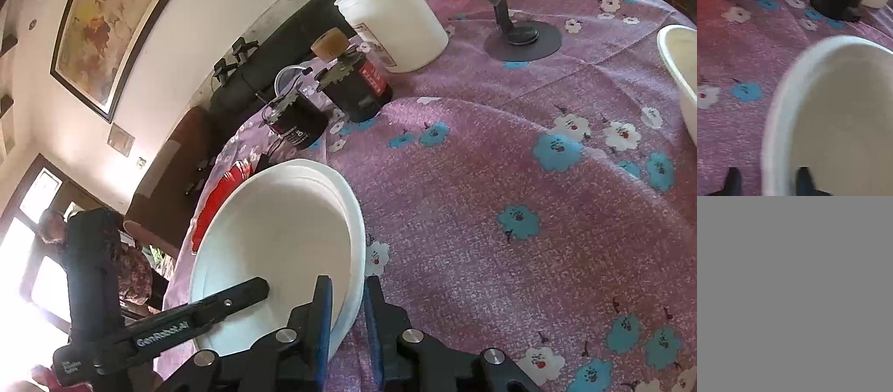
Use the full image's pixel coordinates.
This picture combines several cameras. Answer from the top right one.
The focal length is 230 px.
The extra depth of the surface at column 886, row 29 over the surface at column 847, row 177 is 13 cm.
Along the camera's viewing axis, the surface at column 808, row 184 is 9 cm out.
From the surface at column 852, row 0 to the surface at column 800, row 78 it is 17 cm.
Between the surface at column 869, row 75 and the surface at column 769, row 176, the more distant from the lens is the surface at column 869, row 75.
